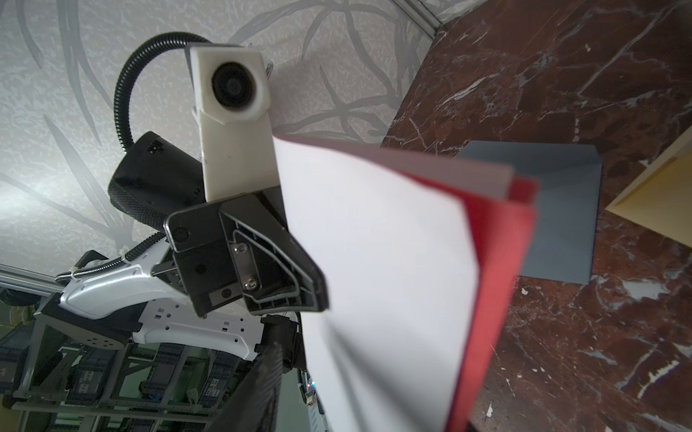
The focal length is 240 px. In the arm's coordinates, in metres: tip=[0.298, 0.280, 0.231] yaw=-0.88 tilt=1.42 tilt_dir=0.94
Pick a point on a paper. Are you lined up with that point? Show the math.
Paper: at (566, 165)
Where the gripper would land, going straight down: (598, 423)
Gap right in the picture ≈ 0.098 m (measured parallel to the ground, though from here the point appears left of the landing spot)
Gap up in the picture ≈ 0.180 m
Picture right, in the arm's axes = (cos(yaw), sin(yaw)) = (cos(-0.88), sin(-0.88)) = (0.637, -0.771)
Picture up, in the arm's axes = (-sin(yaw), cos(yaw)) = (0.771, 0.637)
Move = gap right × picture right + gap up × picture up = 0.098 × (0.637, -0.771) + 0.180 × (0.771, 0.637) = (0.201, 0.039) m
New position = tip + move = (0.298, 0.280) + (0.201, 0.039) = (0.499, 0.319) m
Distance to move = √(0.201² + 0.039²) = 0.205 m
Lined up (within 0.02 m)? 0.205 ≥ 0.02, so no
